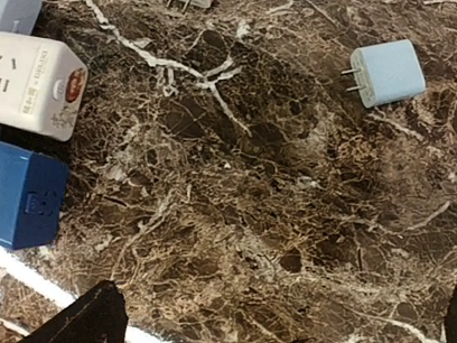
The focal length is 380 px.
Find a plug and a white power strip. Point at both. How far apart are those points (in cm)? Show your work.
Plug: pixel (388, 72), depth: about 26.1 cm
White power strip: pixel (11, 2), depth: about 21.0 cm
Offset across the image: about 26.4 cm
Depth offset = 26.1 - 21.0 = 5.1 cm
Distance = sqrt(offset across the image^2 + depth offset^2) = sqrt(26.4^2 + 5.1^2) = 26.9 cm
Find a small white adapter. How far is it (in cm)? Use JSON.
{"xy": [29, 89], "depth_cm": 19.1}
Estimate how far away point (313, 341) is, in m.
0.239
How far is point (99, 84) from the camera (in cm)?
25.4
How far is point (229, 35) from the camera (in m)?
0.277
